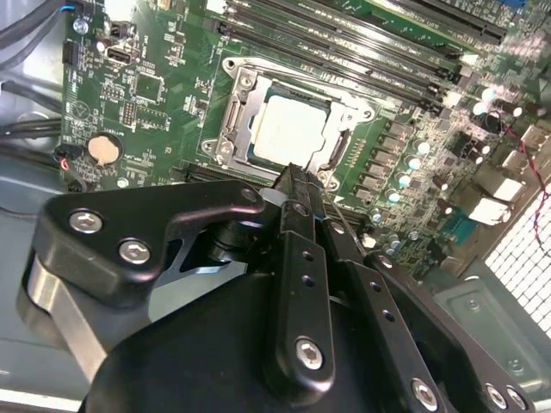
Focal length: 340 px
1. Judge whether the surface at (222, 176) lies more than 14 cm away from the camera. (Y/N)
Y
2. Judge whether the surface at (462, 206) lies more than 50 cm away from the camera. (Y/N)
N
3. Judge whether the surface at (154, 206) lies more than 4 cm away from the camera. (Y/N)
Y
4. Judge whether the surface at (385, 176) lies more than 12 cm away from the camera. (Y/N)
Y
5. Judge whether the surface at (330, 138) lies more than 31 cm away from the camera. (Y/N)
N
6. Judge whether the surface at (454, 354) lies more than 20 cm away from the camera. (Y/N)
N
